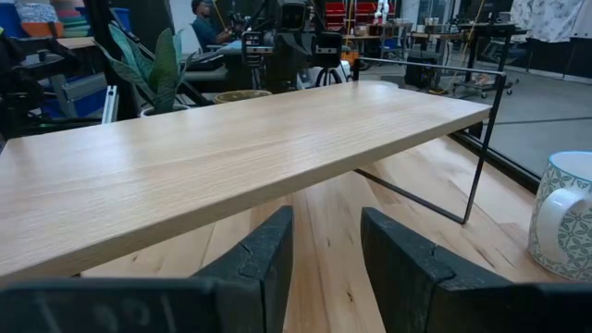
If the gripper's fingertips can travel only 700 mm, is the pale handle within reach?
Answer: yes
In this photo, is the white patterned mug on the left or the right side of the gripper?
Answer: right
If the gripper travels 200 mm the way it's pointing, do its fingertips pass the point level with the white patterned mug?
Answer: yes
